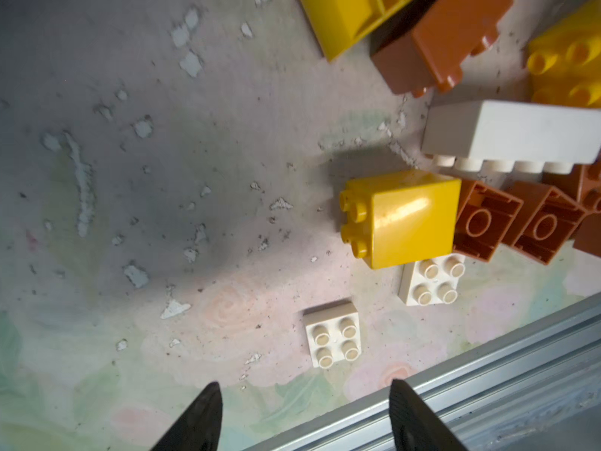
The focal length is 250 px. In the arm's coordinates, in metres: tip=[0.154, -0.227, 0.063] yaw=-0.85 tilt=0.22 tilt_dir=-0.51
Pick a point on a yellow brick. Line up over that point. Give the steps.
Yellow brick: at (400, 207)
Spot straight below the gripper: (282, 299)
Offset right in the image ≈ 0.047 m
Offset up in the image ≈ 0.056 m
Image right, in the arm's axes = (cos(yaw), sin(yaw)) = (cos(-0.85), sin(-0.85)) = (0.660, -0.751)
Image up, in the arm's axes = (-sin(yaw), cos(yaw)) = (0.751, 0.660)
Move = offset right × image right + offset up × image up = 0.047 × (0.660, -0.751) + 0.056 × (0.751, 0.660) = (0.073, 0.002) m
Target = tip + move = (0.154, -0.227) + (0.073, 0.002) = (0.227, -0.225) m
Length of the move = √(0.073² + 0.002²) = 0.073 m
Lined up already (within 0.02 m)? 0.073 ≥ 0.02, so no
